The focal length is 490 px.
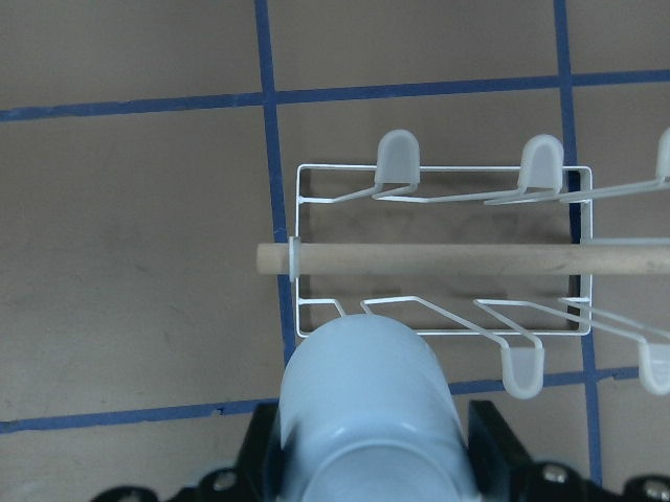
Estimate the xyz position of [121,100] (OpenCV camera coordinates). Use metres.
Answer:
(-0.164, -0.115, 0.371)

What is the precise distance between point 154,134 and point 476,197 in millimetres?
253

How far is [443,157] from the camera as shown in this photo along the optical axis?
0.382m

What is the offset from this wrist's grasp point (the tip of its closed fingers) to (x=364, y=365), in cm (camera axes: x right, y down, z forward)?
(-0.2, -1.8, 0.7)

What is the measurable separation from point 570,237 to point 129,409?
370 millimetres

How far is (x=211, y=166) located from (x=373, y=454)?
0.289 m

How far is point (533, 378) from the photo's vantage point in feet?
0.742

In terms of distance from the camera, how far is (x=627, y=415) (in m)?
0.391

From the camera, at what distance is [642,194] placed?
15.29 inches

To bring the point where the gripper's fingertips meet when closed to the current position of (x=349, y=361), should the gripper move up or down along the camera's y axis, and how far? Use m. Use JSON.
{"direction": "up", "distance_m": 0.019}

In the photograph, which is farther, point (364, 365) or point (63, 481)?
point (63, 481)

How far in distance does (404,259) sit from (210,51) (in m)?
0.259

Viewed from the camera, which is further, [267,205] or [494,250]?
[267,205]

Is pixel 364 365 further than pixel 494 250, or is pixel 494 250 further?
pixel 494 250

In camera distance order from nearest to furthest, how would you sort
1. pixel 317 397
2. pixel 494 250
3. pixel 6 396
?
pixel 317 397
pixel 494 250
pixel 6 396

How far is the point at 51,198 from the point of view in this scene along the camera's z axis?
37.0cm

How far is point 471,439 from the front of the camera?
0.149 m

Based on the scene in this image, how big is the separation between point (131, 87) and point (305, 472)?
1.097 feet

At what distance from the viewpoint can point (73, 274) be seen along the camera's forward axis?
372 mm

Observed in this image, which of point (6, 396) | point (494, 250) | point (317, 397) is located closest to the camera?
point (317, 397)

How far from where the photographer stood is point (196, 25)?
37.2 centimetres

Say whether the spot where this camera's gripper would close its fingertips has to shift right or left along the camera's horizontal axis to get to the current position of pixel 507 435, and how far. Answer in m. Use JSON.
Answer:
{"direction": "right", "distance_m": 0.033}

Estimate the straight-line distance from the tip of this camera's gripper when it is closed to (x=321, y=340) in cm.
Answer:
4.2

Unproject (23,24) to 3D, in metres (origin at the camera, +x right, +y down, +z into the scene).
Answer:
(-0.238, -0.172, 0.367)

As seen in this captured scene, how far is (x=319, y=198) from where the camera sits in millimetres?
372

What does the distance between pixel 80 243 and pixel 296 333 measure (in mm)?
179

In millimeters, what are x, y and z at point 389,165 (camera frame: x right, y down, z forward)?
(24, -39, 222)
